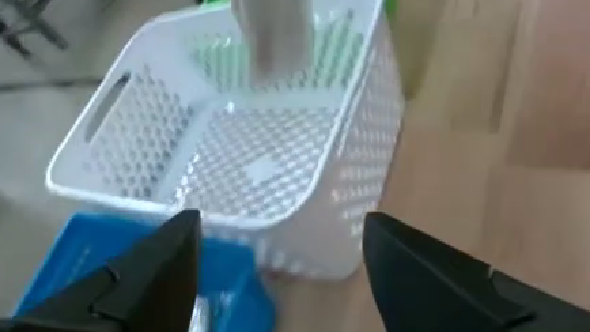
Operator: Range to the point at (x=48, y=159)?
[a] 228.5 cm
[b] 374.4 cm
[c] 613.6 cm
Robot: [a] 228.5 cm
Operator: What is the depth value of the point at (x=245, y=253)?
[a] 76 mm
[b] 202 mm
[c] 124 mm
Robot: [b] 202 mm
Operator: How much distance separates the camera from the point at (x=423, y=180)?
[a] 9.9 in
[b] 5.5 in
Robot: [a] 9.9 in
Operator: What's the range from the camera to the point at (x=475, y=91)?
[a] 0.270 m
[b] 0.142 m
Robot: [a] 0.270 m
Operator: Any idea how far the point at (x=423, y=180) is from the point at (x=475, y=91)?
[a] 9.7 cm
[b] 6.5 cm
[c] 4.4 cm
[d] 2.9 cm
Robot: [b] 6.5 cm
